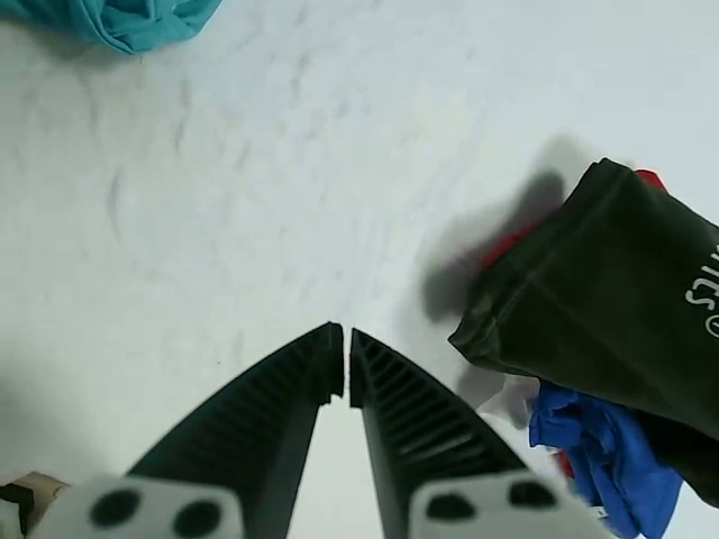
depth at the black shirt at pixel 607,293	0.255 metres.
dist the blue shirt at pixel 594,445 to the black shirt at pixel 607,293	0.077 metres.
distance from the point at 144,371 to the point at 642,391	0.236 metres.
